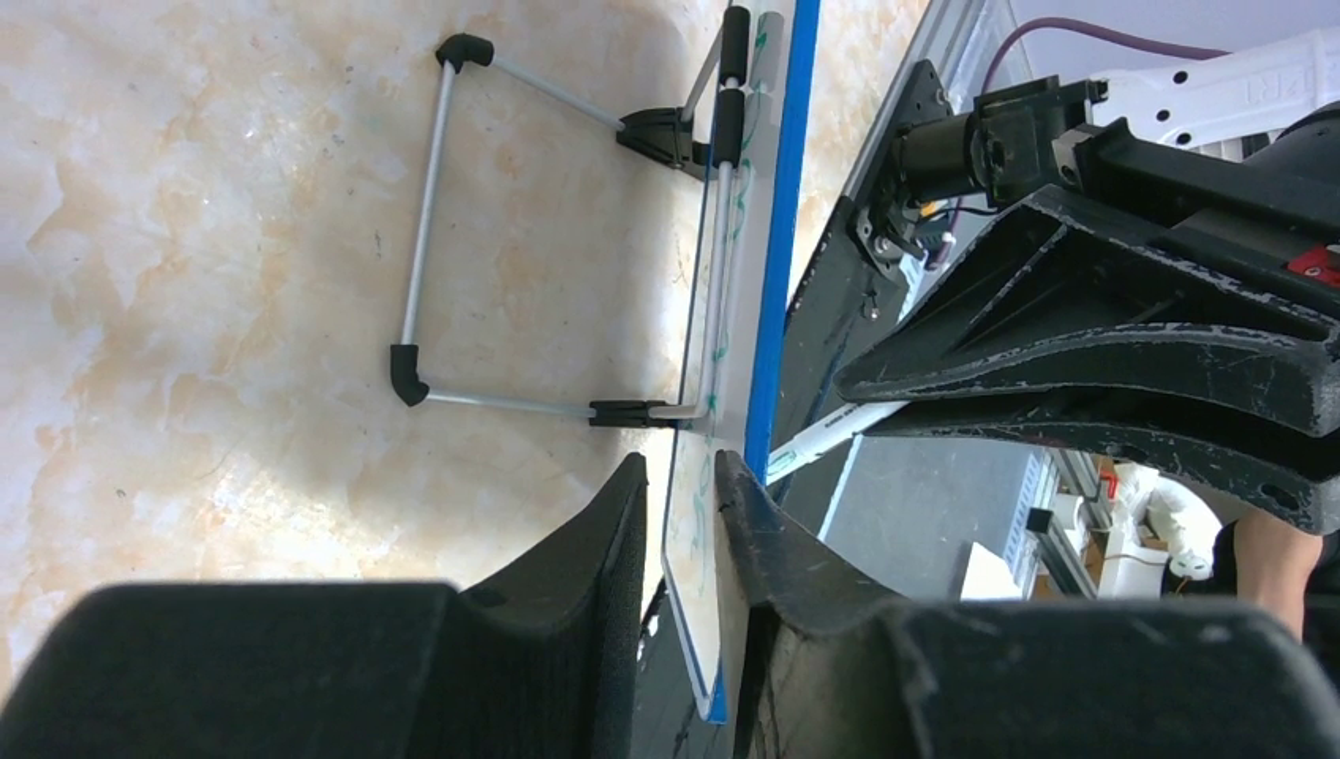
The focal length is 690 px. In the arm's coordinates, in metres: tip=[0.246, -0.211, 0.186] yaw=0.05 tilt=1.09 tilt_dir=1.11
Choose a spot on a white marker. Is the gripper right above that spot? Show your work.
White marker: pixel (854, 418)
Spot straight below the gripper: (388, 431)
Error right in the image ≈ 0.083 m
Error up in the image ≈ 0.008 m
Image right, in the arm's axes = (cos(yaw), sin(yaw)) = (cos(0.05), sin(0.05)) = (0.999, 0.050)
Image up, in the arm's axes = (-sin(yaw), cos(yaw)) = (-0.050, 0.999)
Move = error right × image right + error up × image up = 0.083 × (0.999, 0.050) + 0.008 × (-0.050, 0.999) = (0.083, 0.012) m
Target = tip + move = (0.246, -0.211) + (0.083, 0.012) = (0.329, -0.199) m
Length of the move = √(0.083² + 0.012²) = 0.084 m
Lined up (within 0.02 m)? 0.084 ≥ 0.02, so no
